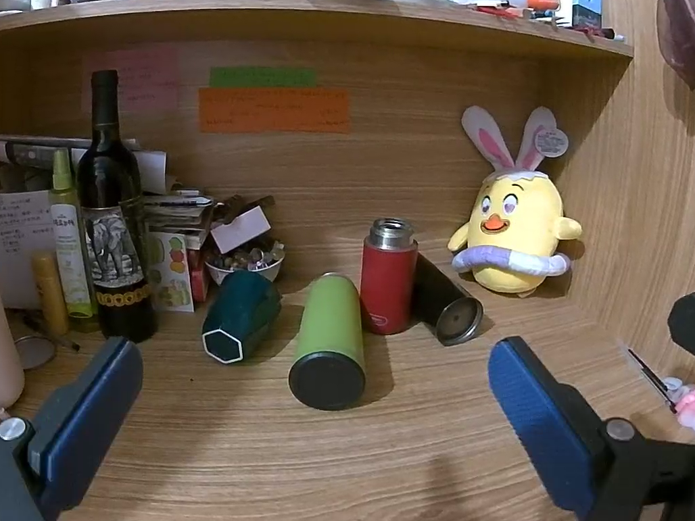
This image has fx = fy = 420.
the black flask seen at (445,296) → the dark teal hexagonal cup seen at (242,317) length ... 22.0 cm
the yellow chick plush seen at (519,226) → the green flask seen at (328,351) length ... 33.1 cm
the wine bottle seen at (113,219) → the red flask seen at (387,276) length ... 29.3 cm
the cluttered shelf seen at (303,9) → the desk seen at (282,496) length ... 39.2 cm
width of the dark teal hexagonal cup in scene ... 6.4 cm
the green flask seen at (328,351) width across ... 6.2 cm
